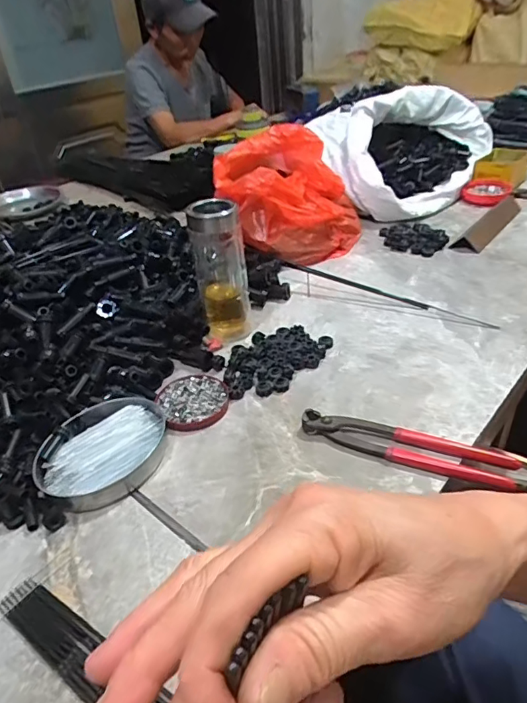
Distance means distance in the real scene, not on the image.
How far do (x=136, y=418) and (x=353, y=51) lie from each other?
2.517 meters

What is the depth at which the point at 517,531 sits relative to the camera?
0.656 ft

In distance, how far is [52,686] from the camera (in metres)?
0.341

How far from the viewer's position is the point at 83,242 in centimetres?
88.0

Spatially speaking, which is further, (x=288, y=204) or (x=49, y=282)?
(x=288, y=204)

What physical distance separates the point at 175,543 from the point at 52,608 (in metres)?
0.103

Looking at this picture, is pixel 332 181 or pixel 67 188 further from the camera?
pixel 67 188

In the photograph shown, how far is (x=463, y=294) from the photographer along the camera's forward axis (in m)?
0.703

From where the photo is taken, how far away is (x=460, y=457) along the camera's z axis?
46.7cm

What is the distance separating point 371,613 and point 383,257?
2.371 feet

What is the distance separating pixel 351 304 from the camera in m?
0.717

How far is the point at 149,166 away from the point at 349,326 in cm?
82.2

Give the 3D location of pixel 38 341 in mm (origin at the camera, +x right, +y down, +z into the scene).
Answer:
(-265, -11, 586)

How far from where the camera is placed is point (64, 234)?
88.4 cm

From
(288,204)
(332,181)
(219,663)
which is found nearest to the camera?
(219,663)

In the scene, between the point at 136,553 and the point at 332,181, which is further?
the point at 332,181

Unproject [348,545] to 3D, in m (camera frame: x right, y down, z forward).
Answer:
(0.028, 0.064, 0.165)

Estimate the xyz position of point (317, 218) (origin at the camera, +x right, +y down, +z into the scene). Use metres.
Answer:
(0.087, -0.214, 0.802)

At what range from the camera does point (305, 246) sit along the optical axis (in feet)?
2.685

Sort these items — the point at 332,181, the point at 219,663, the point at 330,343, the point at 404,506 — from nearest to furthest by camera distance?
the point at 219,663
the point at 404,506
the point at 330,343
the point at 332,181

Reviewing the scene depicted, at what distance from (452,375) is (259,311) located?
0.281m

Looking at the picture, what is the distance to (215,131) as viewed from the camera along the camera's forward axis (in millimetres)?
1452

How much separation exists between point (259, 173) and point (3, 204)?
69.7 centimetres
